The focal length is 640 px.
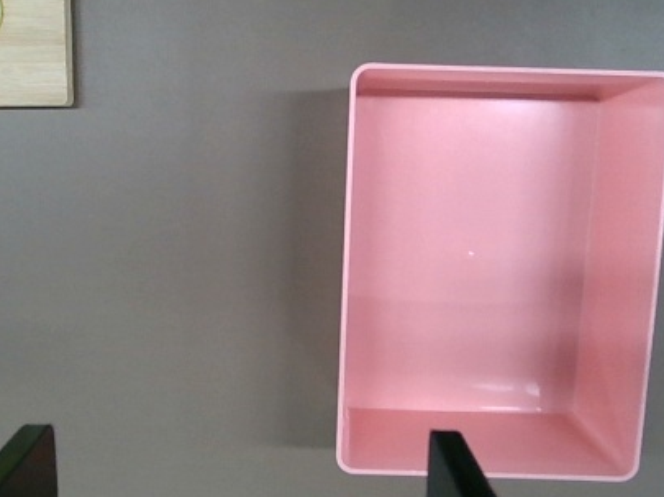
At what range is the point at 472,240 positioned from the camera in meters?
0.59

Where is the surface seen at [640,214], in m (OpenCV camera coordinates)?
(0.245, -0.028, 0.520)

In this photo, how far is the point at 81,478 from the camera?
616 mm

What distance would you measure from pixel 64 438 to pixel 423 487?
35.1cm

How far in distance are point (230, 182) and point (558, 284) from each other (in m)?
0.32

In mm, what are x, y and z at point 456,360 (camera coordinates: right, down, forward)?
(116, 104, 611)

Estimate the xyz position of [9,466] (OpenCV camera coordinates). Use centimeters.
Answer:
(-6.5, 4.4, 12.6)

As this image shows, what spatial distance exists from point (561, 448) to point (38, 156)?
20.88 inches

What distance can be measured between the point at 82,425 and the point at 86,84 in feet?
1.06

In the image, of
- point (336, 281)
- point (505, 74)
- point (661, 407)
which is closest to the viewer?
point (505, 74)

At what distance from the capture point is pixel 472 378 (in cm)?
61.5

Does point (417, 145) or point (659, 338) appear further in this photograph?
point (659, 338)

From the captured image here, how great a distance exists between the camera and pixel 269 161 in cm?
56.9

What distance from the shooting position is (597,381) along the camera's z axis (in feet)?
1.93

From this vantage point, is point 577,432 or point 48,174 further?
point 577,432

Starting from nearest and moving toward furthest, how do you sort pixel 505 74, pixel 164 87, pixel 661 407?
pixel 505 74
pixel 164 87
pixel 661 407

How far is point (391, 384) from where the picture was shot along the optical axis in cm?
61.2

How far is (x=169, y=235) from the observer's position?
0.58m

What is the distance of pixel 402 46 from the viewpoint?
21.89 inches

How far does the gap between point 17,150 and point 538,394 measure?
0.54 meters

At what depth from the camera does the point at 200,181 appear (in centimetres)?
56.9

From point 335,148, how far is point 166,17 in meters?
0.19

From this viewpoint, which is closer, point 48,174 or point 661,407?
point 48,174
